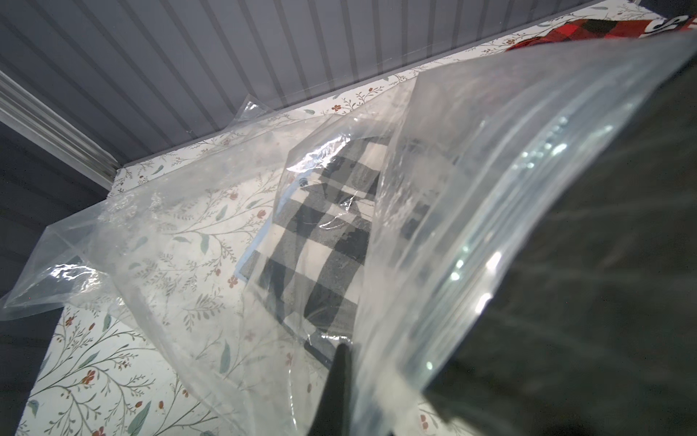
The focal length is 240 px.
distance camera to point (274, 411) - 25.3 cm
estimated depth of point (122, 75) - 43.8 cm
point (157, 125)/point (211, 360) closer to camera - point (211, 360)
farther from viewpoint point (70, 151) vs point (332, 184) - point (70, 151)
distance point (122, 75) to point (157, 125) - 9.8 cm
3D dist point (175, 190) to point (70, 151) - 24.6 cm
